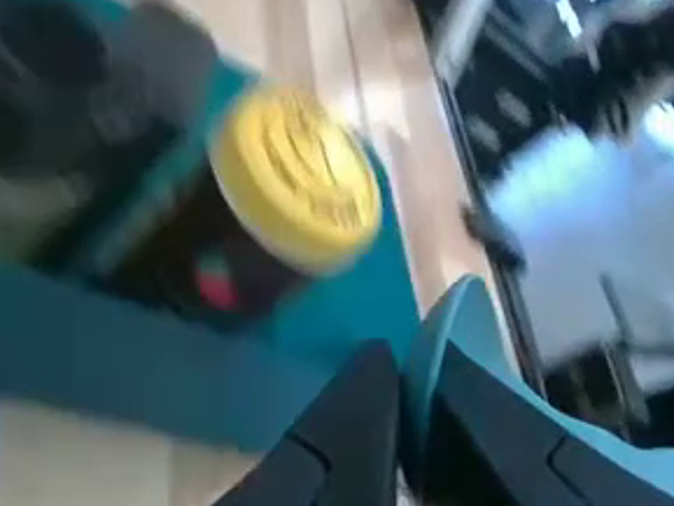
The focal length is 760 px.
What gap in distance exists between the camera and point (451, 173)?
537 millimetres

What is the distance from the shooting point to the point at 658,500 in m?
0.063

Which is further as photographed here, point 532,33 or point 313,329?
point 532,33

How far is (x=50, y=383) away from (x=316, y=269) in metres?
0.087

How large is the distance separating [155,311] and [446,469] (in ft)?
0.395

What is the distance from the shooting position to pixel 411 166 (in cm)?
50.2

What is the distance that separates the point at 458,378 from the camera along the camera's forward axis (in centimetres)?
9.0

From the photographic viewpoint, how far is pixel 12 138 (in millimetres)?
149

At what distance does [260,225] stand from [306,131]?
0.031 metres

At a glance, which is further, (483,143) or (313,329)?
(483,143)

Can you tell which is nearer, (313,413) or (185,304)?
(313,413)

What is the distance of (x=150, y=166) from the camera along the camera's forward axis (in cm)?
20.3

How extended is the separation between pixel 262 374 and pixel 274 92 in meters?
0.079

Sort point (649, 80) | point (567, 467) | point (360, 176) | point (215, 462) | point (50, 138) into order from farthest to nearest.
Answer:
point (649, 80)
point (215, 462)
point (360, 176)
point (50, 138)
point (567, 467)

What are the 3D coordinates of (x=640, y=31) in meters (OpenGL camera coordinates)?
(0.313, 0.229, -0.772)

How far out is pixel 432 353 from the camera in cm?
9.8

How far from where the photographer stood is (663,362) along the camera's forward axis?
862 mm

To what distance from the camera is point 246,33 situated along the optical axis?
44.7cm

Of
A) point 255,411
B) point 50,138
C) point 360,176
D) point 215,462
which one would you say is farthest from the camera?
point 215,462

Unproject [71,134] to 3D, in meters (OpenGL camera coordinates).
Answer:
(-0.053, 0.024, -0.150)

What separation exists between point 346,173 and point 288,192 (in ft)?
0.078

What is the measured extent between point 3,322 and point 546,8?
234.2 cm

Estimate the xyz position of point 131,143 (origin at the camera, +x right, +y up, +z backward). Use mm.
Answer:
(-45, 24, -165)
